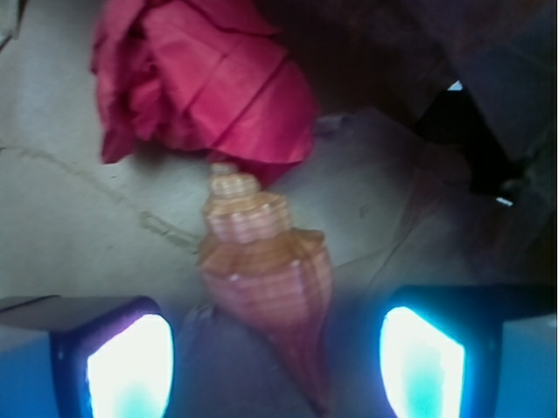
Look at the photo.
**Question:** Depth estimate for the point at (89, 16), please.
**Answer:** 9.0 cm

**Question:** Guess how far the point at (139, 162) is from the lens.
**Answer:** 9.2 cm

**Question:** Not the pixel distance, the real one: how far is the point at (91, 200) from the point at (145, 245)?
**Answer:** 2.2 cm

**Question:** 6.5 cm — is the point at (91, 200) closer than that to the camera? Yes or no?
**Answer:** No

